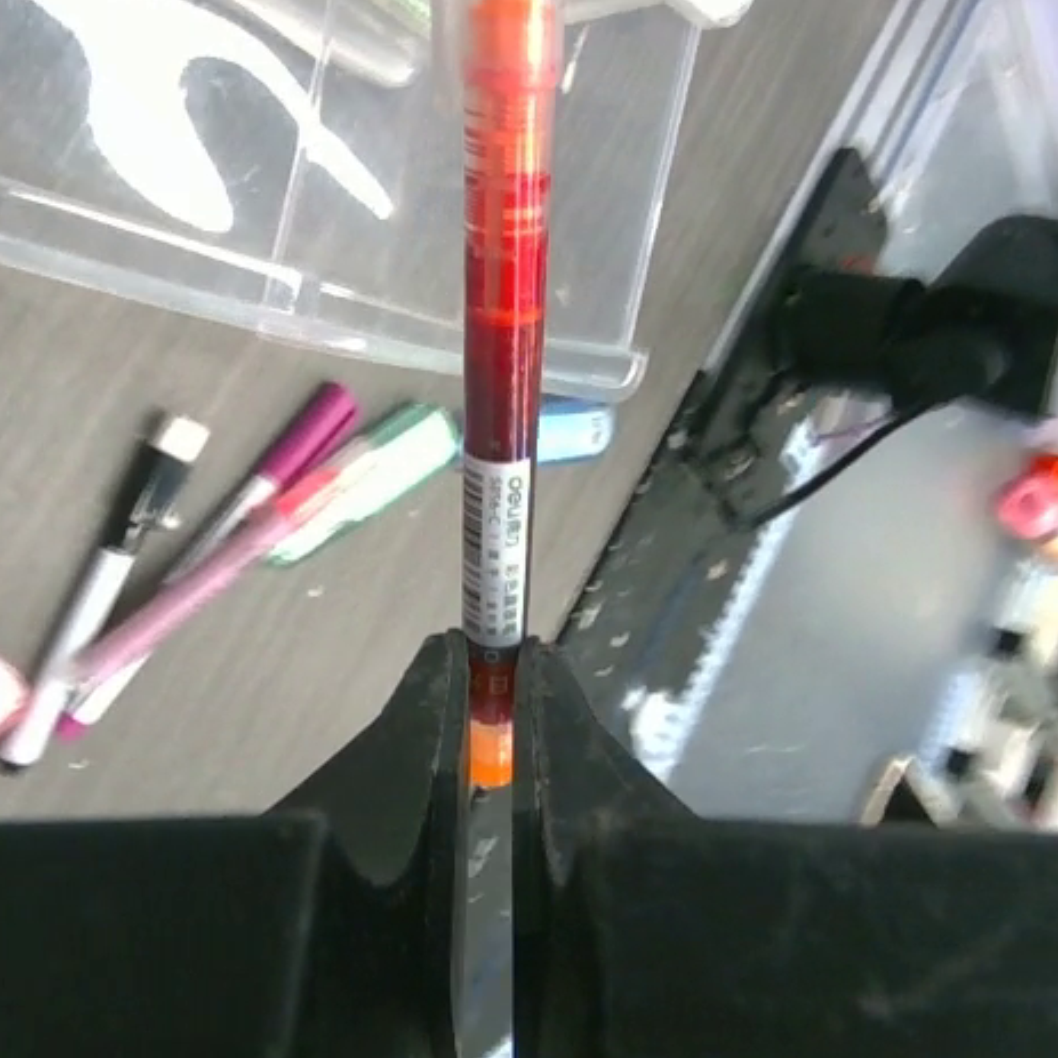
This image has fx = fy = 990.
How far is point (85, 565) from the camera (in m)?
0.294
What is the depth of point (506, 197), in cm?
9.7
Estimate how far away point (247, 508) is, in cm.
31.9
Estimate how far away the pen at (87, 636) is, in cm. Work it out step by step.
Actual span ≈ 11.2 cm
Edges: (27, 766), (189, 421)
Apparent span = √((189 - 27)² + (766 - 421)²) = 381 px
Depth = focal length · actual span / apparent span = 990 · 11.2 / 381 = 29.1 cm
